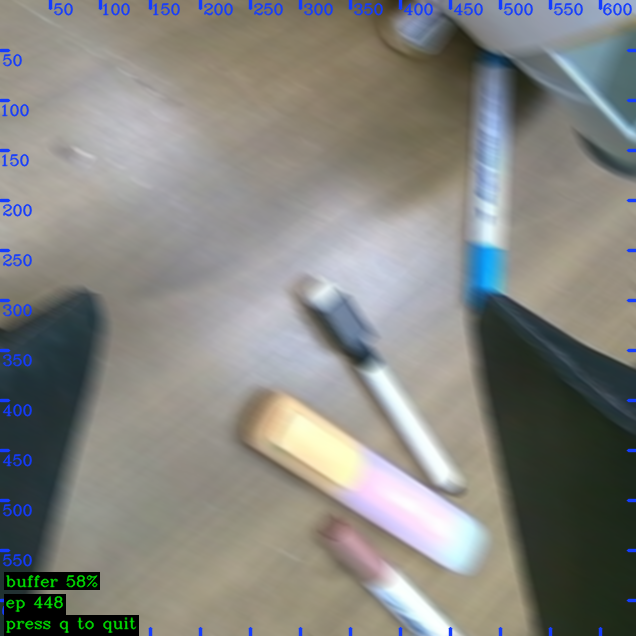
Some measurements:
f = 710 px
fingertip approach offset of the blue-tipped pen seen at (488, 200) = 136 mm
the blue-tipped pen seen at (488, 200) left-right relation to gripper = right
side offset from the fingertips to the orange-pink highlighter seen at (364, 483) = 26 mm right
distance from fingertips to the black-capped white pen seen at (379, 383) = 156 mm
